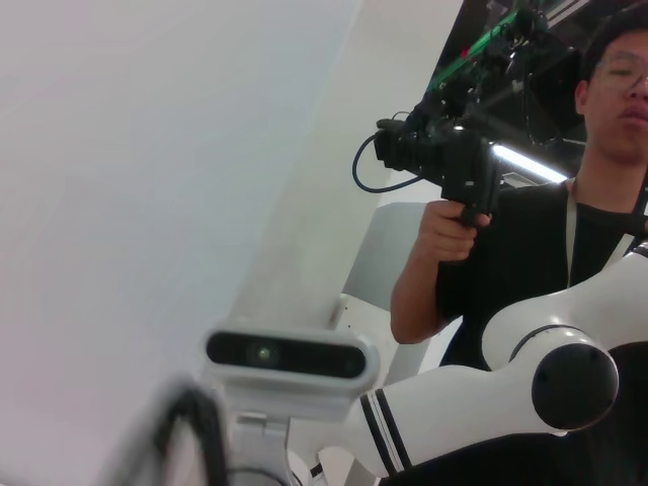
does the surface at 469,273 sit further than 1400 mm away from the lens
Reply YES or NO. NO
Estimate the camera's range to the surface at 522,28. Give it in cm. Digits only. 106.4
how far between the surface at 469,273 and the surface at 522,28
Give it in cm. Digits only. 45.5
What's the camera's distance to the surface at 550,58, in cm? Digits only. 107.0
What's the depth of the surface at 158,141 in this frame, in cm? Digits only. 65.7
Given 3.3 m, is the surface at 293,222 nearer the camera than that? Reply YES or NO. YES
